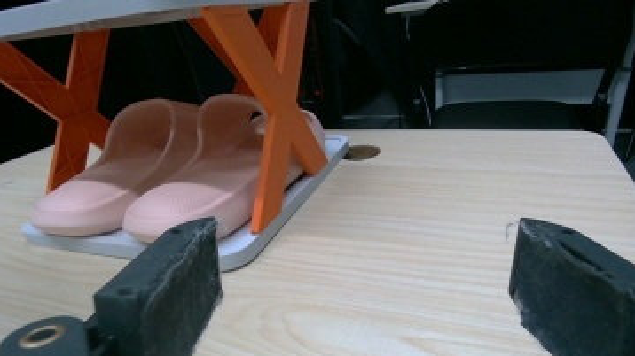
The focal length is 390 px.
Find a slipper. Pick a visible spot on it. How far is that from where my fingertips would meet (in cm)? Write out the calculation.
Where the fingertips would meet: at (361, 242), depth ≈ 11.2 cm
Slipper: at (153, 137), depth ≈ 42.0 cm
Ahead = object depth - fingertip depth = 42.0 - 11.2 = 30.8 cm
Right of the fingertips ≈ -20.3 cm
Down from the fingertips ≈ -9.2 cm
Distance = √(ahead² + right² + down²) = √(30.8² + (-20.3)² + (-9.2)²) = 38.0 cm
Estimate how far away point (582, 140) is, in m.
0.397
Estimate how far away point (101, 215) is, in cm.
30.6
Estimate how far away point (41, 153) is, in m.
0.616
